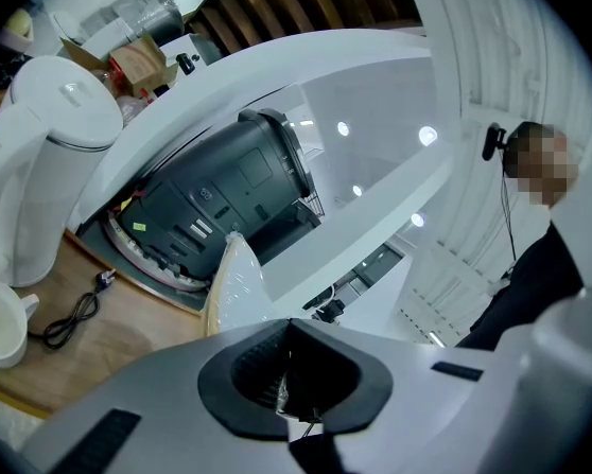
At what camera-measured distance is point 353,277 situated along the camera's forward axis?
597.1 centimetres

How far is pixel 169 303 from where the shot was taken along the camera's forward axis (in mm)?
314

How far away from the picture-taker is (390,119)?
2786 mm

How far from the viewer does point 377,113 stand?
295.4 cm

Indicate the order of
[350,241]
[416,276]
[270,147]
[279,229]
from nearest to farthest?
[270,147], [350,241], [279,229], [416,276]

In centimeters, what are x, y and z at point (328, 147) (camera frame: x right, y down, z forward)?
(110.7, -303.1, 503.7)

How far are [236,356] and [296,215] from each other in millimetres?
1192

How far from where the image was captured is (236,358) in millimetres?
59

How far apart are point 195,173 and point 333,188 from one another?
19.304 feet

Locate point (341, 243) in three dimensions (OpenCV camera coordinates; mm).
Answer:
(225, 31, 781)

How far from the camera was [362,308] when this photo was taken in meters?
4.95

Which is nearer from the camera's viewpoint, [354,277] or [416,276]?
[416,276]

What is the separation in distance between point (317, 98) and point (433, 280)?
5.38 m

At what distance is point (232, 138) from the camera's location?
609 mm

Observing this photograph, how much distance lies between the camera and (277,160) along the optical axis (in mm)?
723

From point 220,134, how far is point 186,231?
0.48 metres

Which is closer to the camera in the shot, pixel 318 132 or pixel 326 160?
pixel 318 132

